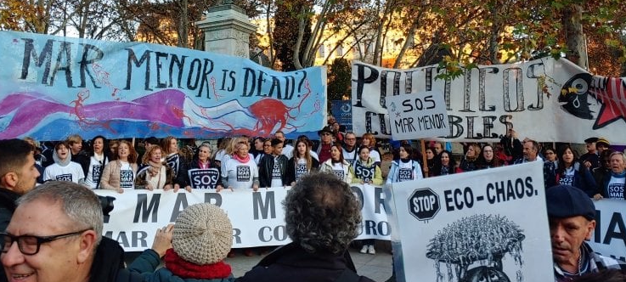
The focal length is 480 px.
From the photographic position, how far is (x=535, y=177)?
2.00 metres

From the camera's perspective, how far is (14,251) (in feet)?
4.77

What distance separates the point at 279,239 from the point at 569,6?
20.1ft

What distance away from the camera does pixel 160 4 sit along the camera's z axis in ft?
65.9

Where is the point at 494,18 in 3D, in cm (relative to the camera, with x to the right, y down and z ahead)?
(317, -214, 836)

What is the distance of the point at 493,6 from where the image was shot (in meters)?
8.22

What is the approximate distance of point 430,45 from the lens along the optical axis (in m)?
21.7

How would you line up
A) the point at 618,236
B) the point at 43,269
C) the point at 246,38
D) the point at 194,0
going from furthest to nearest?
the point at 194,0, the point at 246,38, the point at 618,236, the point at 43,269

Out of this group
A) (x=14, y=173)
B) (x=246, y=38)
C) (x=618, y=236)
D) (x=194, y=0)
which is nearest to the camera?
(x=14, y=173)

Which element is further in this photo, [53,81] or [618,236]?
[53,81]

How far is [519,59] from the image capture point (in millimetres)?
7982

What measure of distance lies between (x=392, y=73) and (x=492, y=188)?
6.52 meters

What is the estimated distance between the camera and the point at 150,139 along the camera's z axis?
7.68m

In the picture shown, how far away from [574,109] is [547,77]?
2.12 ft

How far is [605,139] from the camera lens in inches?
269

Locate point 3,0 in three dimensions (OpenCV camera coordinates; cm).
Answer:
(-772, -351, 1187)

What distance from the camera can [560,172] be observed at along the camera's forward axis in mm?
6809

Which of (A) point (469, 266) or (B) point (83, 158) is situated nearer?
(A) point (469, 266)

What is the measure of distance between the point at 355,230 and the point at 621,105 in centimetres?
619

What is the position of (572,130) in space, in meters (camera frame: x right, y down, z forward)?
(3.75, -0.15, 6.92)

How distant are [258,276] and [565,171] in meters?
6.29

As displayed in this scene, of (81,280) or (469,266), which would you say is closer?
(81,280)

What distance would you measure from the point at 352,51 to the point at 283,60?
17.0 meters
